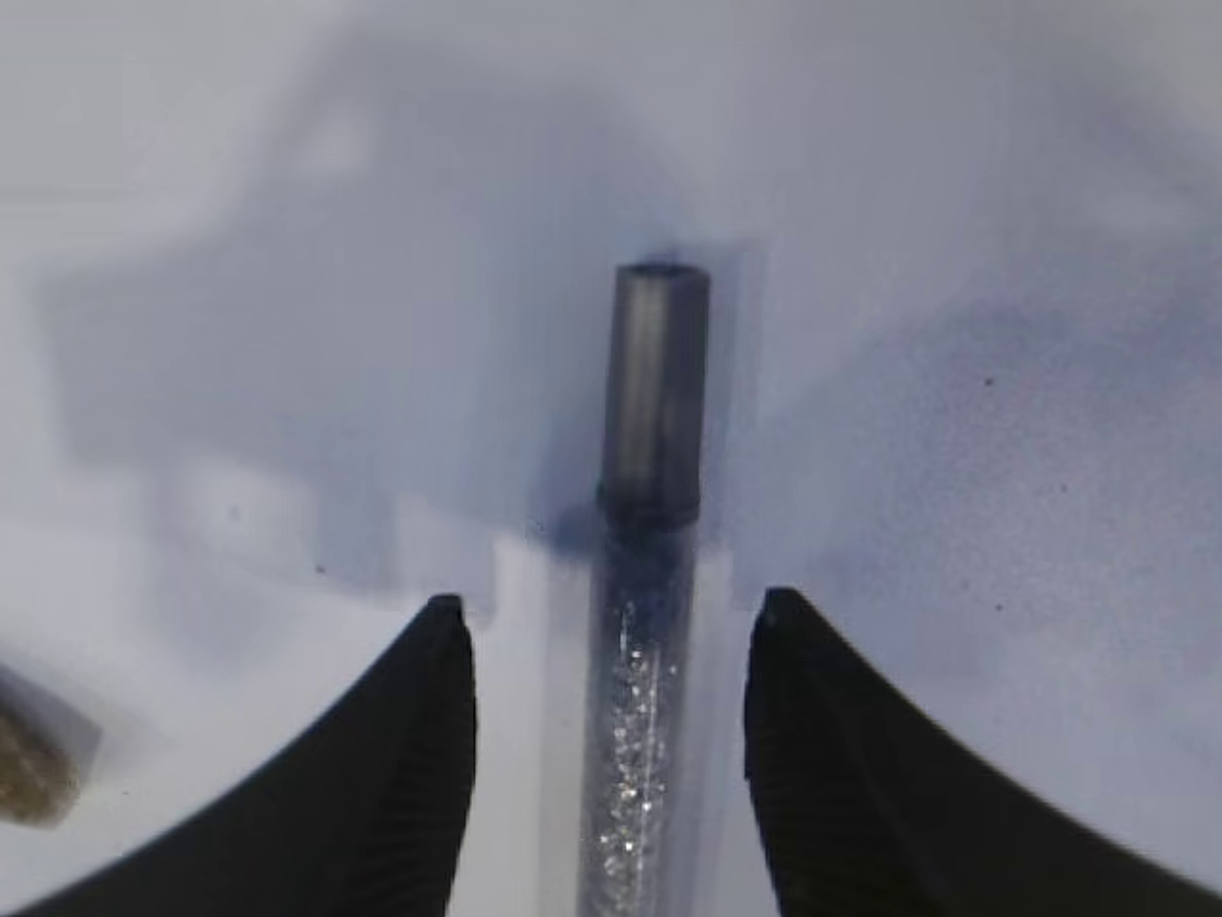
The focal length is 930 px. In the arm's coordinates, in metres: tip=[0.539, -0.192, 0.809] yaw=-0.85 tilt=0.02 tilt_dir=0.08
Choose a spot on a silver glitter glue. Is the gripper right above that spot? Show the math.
Silver glitter glue: pixel (646, 574)
Spot straight below the gripper: (605, 602)
Offset right in the image ≈ 0.005 m
Offset up in the image ≈ 0.004 m
Image right, in the arm's axes = (cos(yaw), sin(yaw)) = (cos(-0.85), sin(-0.85)) = (0.660, -0.751)
Image up, in the arm's axes = (-sin(yaw), cos(yaw)) = (0.751, 0.660)
Move = offset right × image right + offset up × image up = 0.005 × (0.660, -0.751) + 0.004 × (0.751, 0.660) = (0.006, -0.001) m
Target = tip + move = (0.539, -0.192) + (0.006, -0.001) = (0.545, -0.193) m
Distance to move = √(0.006² + (-0.001)²) = 0.006 m
Lined up (within 0.02 m)? 0.006 < 0.02, so yes
